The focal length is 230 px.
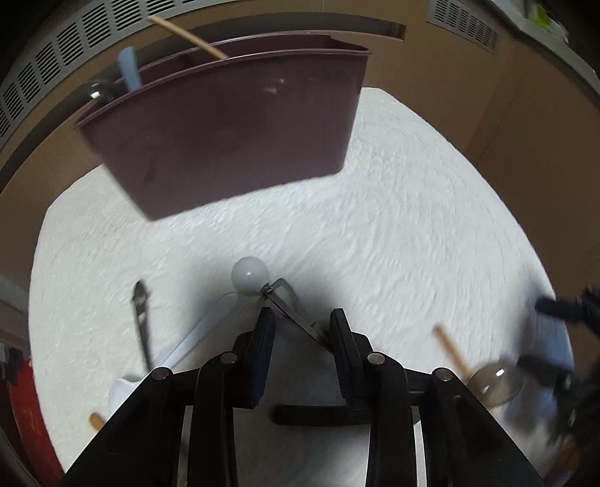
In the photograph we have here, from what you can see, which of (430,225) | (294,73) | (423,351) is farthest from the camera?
(430,225)

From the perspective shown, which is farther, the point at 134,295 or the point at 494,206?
the point at 494,206

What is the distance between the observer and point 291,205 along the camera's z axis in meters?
0.165

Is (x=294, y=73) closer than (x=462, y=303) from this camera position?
Yes

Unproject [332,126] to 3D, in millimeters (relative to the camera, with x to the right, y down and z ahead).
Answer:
(21, -86, 137)

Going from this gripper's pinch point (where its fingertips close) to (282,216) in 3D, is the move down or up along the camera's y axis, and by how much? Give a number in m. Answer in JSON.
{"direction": "up", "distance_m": 0.060}

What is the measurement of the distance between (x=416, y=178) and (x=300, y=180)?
0.106 m

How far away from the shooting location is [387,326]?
12.5 centimetres

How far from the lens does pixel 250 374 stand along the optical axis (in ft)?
0.238

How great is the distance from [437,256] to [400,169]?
0.295 feet

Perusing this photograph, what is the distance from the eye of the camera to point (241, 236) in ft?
0.499

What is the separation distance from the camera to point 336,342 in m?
0.094

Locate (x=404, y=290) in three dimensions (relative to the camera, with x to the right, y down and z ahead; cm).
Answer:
(6.6, 2.4, 13.5)

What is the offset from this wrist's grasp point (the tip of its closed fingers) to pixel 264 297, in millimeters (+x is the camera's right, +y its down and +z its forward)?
(-21, -9, 2)

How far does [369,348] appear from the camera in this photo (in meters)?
0.086

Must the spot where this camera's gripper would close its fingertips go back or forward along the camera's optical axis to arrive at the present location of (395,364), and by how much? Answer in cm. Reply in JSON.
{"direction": "back", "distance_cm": 5.9}

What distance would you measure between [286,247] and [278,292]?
0.099ft

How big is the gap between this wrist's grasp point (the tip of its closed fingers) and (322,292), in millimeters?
18

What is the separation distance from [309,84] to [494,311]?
201 mm

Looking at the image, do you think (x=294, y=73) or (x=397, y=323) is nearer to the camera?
(x=294, y=73)

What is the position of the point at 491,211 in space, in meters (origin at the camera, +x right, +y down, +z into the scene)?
(0.190, -0.042, 0.170)

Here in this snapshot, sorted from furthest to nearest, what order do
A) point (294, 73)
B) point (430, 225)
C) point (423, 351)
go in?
point (430, 225), point (423, 351), point (294, 73)

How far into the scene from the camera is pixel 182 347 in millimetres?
117

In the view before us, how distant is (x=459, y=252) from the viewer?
0.149m

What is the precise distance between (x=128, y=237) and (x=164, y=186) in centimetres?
6.1

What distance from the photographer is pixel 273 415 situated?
101 millimetres

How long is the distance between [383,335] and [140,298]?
0.159m
